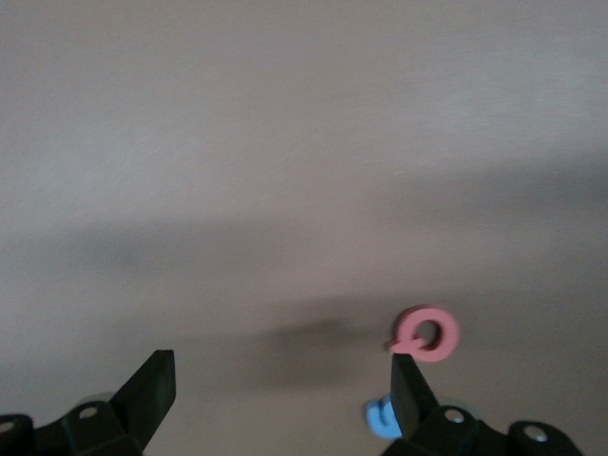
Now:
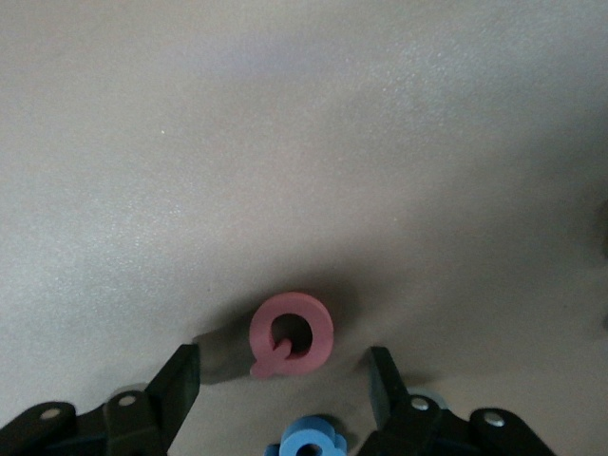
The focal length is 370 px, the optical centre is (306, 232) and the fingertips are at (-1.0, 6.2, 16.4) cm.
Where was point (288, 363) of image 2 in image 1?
[420, 352]
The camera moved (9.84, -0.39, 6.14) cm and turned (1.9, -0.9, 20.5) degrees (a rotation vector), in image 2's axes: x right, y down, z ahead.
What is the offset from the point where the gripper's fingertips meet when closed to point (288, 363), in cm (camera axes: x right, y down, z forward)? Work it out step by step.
Match in image 1: (420, 352)
Lens distortion: small
With the camera's turn undone = (420, 352) rotated by (-1.9, 0.9, -20.5) degrees = (465, 317)
Parallax in x = 465 - 288 = 177 px
Pixels from centre = 465 - 306 = 159 px
Depth = (focal length * move right - pixels from centre * move ahead) / parallax = (370 * 9.84 - 159 * 6.14) / 177 = (3640.8 - 976.26) / 177 = 2664.54 / 177 = 15.1 cm
Right of the camera = (x - centre x) * depth / focal length = (288 - 306) * 15.1 / 370 = -0.7 cm
Down from the camera = (y - centre y) * depth / focal length = (363 - 232) * 15.1 / 370 = 5.3 cm
From the fingertips = (right, down, depth) - fingertips = (-0.7, 5.3, 15.1) - (-1.0, 6.2, 16.4) = (0.3, -0.9, -1.3) cm
Is that point where the fingertips would close? yes
